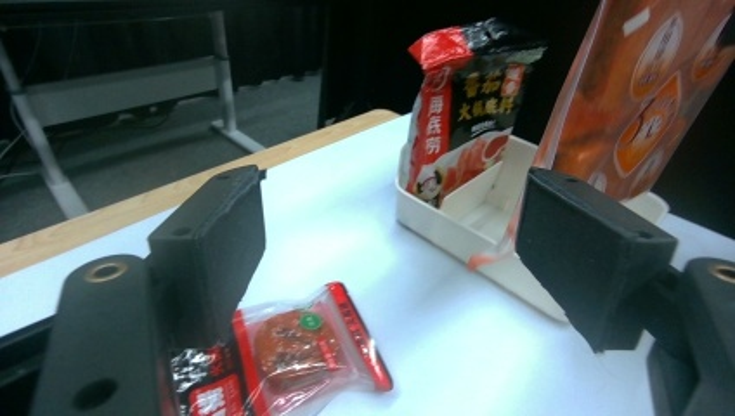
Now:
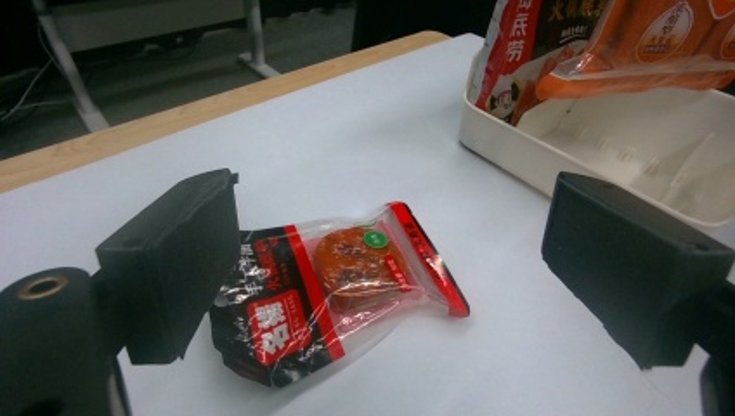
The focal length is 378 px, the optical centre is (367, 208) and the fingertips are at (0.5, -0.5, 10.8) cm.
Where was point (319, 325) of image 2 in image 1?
[254, 408]
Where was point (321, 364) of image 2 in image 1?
out of view
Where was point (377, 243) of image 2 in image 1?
[311, 325]
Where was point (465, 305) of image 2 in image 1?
[389, 380]
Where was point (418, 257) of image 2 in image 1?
[349, 335]
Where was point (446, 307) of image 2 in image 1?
[372, 383]
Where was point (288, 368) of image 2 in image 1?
out of view
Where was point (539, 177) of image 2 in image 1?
[462, 251]
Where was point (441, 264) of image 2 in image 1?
[369, 341]
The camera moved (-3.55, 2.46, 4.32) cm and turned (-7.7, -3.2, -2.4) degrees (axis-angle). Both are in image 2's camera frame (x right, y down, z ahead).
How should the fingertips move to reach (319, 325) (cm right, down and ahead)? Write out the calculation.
In image 1: (254, 408)
Lens distortion: small
Corrected for the turn = (254, 408) rotated by (7.7, 3.2, 2.4) degrees = (276, 341)
Shift in x = 276 - 319 = -43 px
Pixels from centre = 276 - 367 = -91 px
Depth = (focal length · move right - pixels from centre · move ahead) / shift = (378 · (-3.55) - (-91) · 4.32) / (-43) = (-1341.9 - (-393.12)) / (-43) = -948.78 / (-43) = 22.1 cm
Right of the camera = (x - centre x) · depth / focal length = (319 - 367) · 22.1 / 378 = -2.8 cm
Down from the camera = (y - centre y) · depth / focal length = (325 - 208) · 22.1 / 378 = 6.8 cm
From the fingertips = (right, down, depth) - fingertips = (-2.8, 6.8, 22.1) - (0.5, -0.5, 10.8) = (-3.3, 7.3, 11.3) cm
Between the fingers? no
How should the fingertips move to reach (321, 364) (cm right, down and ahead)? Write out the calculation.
In image 1: out of view, so can't triangulate
Depth ≈ 20.9 cm
Right of the camera = (x - centre x) · depth / focal length = (321 - 367) · 20.9 / 378 = -2.5 cm
Down from the camera = (y - centre y) · depth / focal length = (364 - 208) · 20.9 / 378 = 8.6 cm
From the fingertips = (right, down, depth) - fingertips = (-2.5, 8.6, 20.9) - (0.5, -0.5, 10.8) = (-3.0, 9.1, 10.1) cm
Between the fingers? no
